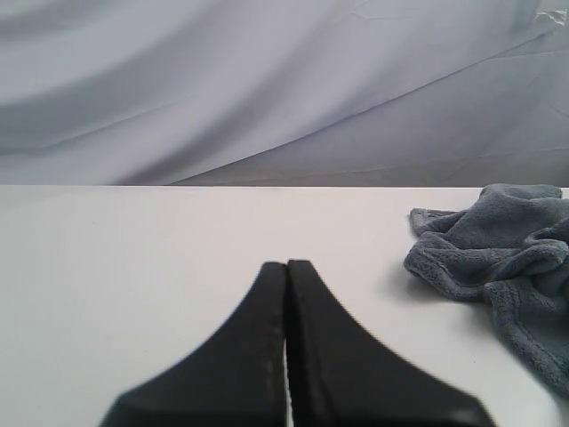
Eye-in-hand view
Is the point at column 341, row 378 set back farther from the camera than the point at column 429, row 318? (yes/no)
No
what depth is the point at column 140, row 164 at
Around 731 mm
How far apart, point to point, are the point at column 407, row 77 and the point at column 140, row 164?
Around 449 mm
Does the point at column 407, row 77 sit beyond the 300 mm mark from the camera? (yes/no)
Yes
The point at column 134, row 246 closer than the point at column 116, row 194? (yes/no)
Yes
